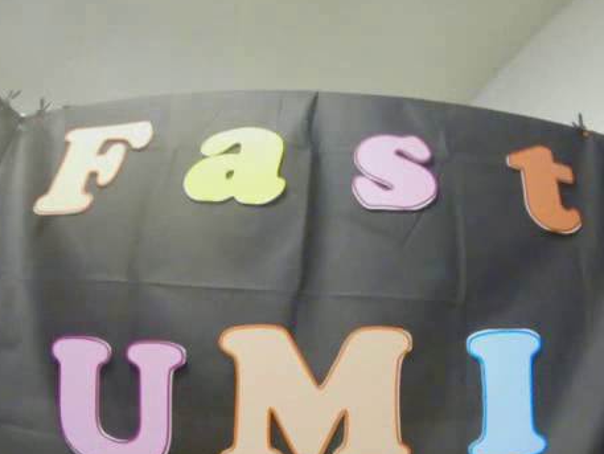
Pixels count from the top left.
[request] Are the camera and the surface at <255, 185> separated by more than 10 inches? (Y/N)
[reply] Y
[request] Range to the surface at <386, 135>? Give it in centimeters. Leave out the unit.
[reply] 93.6
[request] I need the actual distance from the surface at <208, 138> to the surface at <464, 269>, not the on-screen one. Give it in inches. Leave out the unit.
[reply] 24.7
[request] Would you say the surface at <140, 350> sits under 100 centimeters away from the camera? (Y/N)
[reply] Y
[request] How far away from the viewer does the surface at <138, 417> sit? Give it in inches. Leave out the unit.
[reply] 26.2
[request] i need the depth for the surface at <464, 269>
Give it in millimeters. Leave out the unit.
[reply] 769
